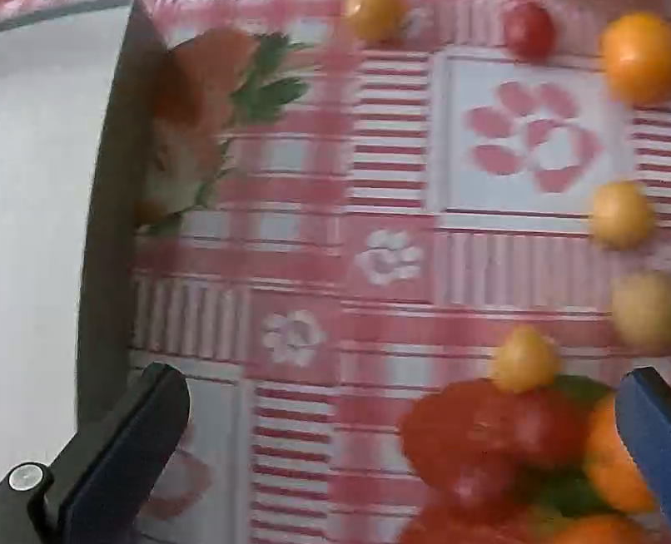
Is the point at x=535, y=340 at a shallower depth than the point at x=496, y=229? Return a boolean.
True
